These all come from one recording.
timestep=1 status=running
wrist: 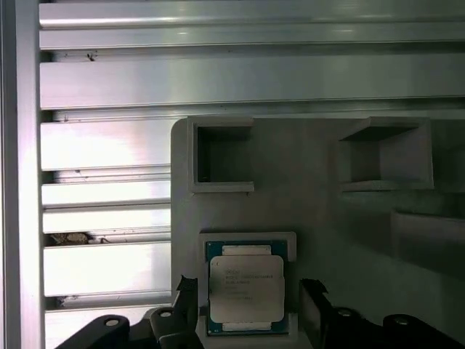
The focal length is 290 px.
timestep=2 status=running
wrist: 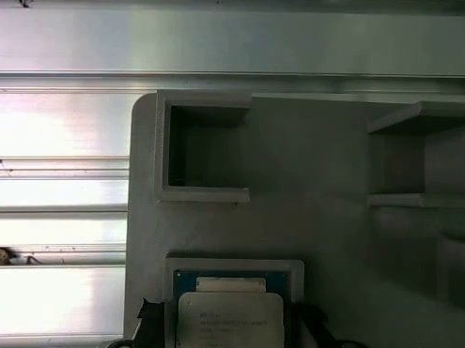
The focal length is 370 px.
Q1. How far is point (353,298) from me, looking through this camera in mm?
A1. 171 mm.

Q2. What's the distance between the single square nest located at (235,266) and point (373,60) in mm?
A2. 118 mm.

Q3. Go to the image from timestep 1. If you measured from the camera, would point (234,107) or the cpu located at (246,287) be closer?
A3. The cpu located at (246,287).

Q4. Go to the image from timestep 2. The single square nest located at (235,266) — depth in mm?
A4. 154 mm.

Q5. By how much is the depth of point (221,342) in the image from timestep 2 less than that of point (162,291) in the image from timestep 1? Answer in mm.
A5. 34 mm.

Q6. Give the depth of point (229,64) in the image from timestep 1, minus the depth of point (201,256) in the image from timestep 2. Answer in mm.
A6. 28 mm.

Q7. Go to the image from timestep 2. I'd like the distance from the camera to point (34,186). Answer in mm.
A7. 163 mm.

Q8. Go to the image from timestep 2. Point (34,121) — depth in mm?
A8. 164 mm.

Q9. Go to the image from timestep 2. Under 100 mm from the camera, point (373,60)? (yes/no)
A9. No.

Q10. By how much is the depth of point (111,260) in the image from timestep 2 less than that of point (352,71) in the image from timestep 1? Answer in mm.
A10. 29 mm.

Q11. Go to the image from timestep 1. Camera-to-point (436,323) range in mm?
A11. 184 mm.

